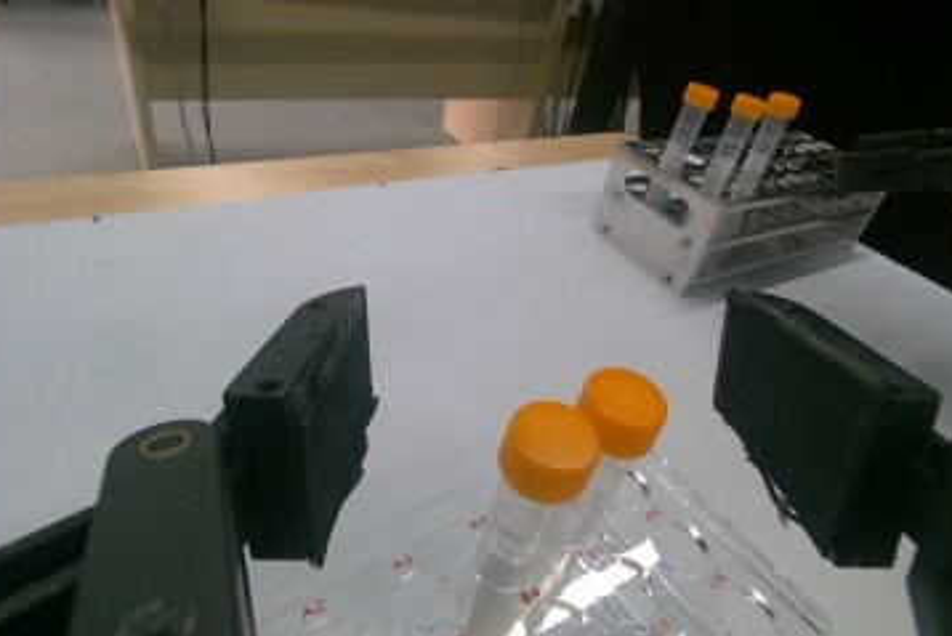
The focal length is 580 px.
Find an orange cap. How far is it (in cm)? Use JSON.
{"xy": [551, 443], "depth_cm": 12.3}
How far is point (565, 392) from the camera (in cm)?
31.8
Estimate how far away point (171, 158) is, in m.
1.46
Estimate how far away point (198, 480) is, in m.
0.06
